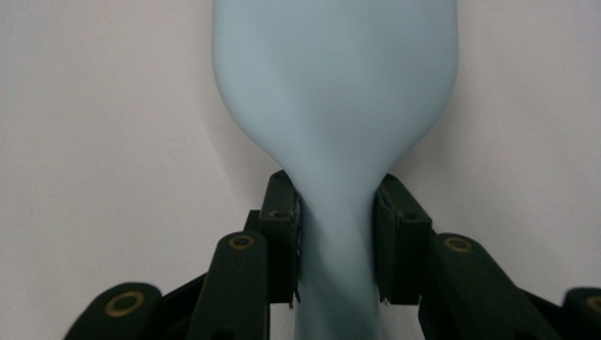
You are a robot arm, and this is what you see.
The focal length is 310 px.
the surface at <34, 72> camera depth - 127 millimetres
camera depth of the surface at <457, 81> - 120 millimetres
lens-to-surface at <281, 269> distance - 73 millimetres
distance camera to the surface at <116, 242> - 115 millimetres
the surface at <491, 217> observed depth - 112 millimetres
